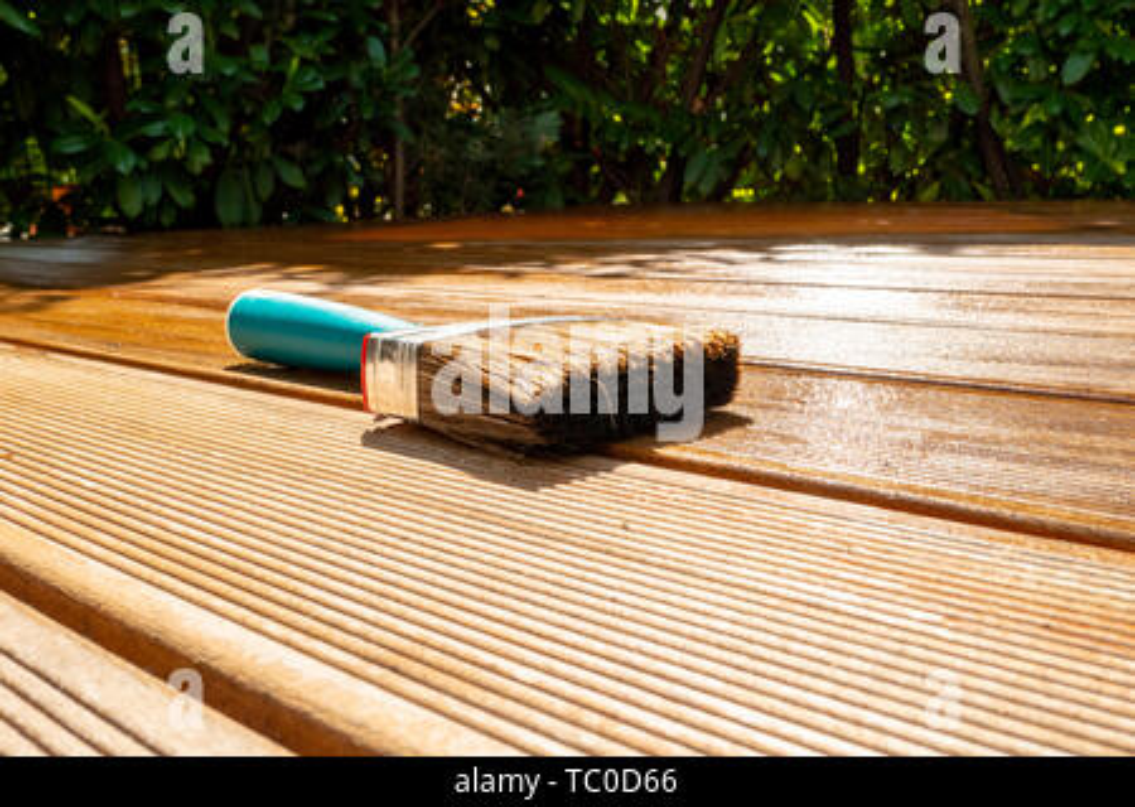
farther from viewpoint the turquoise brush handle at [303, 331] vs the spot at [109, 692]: the turquoise brush handle at [303, 331]
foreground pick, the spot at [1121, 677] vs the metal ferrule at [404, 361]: the spot at [1121, 677]
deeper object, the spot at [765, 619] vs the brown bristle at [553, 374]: the brown bristle at [553, 374]
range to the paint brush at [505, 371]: 21 inches
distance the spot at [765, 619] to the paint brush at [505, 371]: 6 inches
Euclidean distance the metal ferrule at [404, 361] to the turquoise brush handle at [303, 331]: 5 inches
